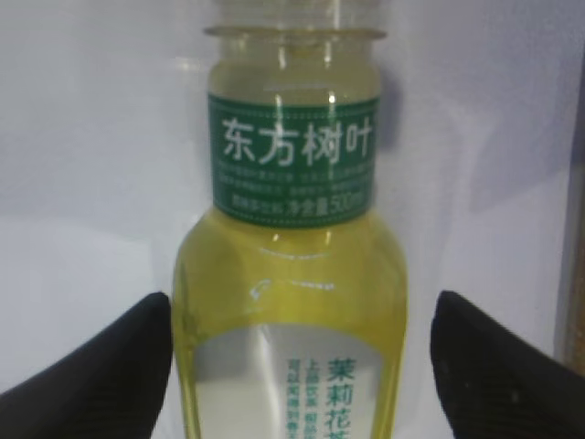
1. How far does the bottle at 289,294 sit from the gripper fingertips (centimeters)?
2.7
